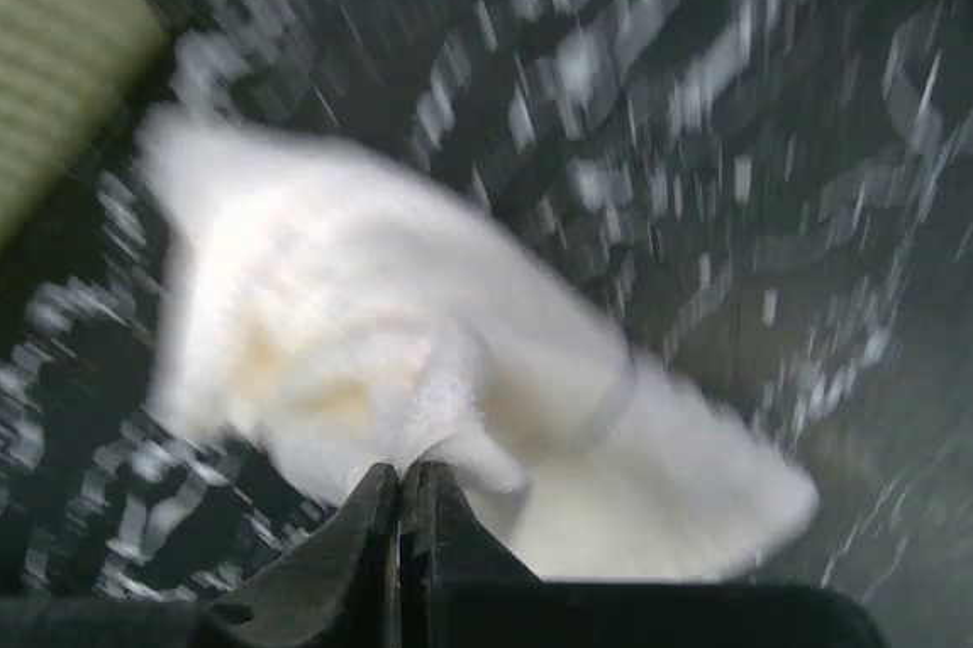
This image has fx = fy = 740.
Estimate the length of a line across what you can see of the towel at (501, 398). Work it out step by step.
Actual size ≈ 31.0 cm
Edge pixels: (170, 246), (796, 535)
Size in pixels = √((796 - 170)² + (535 - 246)²) = 689 px
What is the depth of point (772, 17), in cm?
26.8
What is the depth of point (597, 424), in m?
0.270
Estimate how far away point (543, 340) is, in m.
0.265
